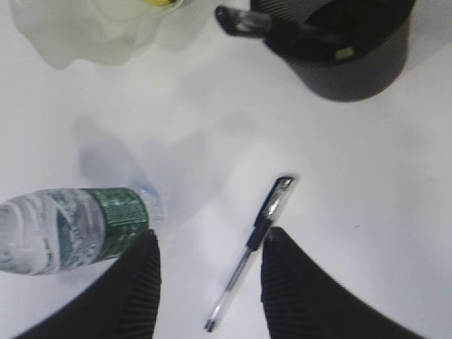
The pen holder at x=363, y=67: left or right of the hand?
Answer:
right
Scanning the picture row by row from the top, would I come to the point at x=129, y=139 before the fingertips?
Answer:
yes
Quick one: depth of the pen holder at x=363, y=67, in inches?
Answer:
8.0
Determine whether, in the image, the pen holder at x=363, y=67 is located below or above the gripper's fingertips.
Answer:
above
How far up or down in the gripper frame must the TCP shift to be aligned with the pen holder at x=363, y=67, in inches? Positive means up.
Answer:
1.4
